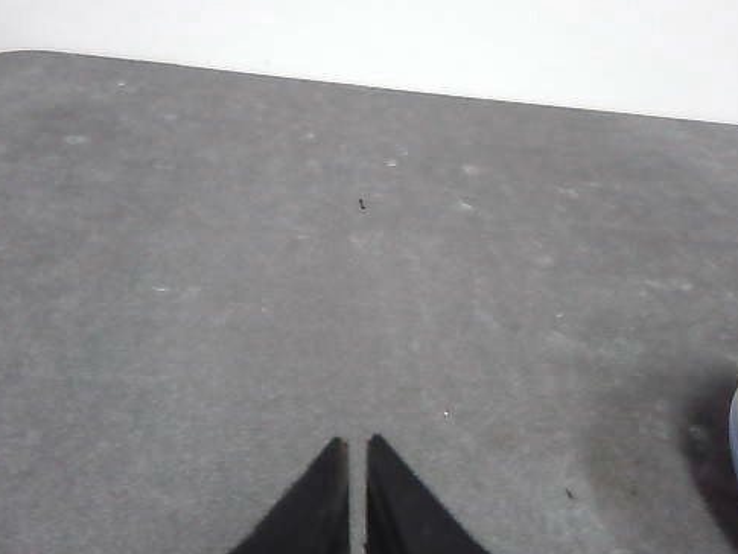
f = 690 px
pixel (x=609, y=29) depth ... 70.6 cm
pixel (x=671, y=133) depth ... 71.2 cm
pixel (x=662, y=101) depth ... 75.2 cm
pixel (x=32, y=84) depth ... 59.7 cm
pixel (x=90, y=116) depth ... 55.1 cm
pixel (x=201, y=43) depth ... 68.5 cm
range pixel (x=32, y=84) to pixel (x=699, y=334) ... 55.3 cm
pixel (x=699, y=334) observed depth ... 39.5 cm
